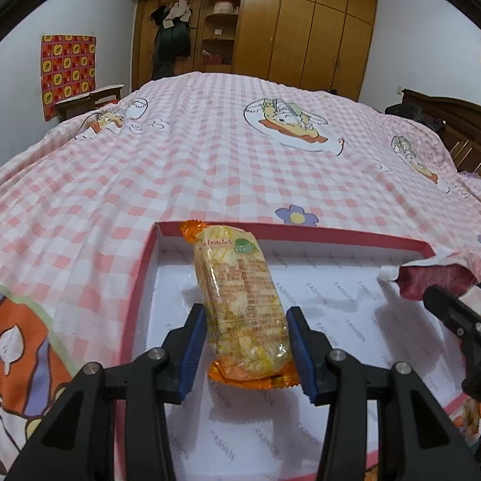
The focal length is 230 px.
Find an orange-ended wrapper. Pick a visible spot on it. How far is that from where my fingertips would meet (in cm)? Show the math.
Where the fingertips would meet: at (244, 311), depth ≈ 13.1 cm
Orange-ended wrapper: at (246, 324), depth ≈ 10.0 cm
Forward = object depth − fingertip depth = 10.0 − 13.1 = -3.1 cm
Right of the fingertips ≈ 0.1 cm
Down from the fingertips ≈ -0.2 cm
Distance = √(forward² + right² + down²) = √((-3.1)² + 0.1² + (-0.2)²) = 3.1 cm
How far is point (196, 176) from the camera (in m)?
0.272
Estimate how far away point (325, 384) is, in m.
0.064
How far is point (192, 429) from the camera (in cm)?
10.0
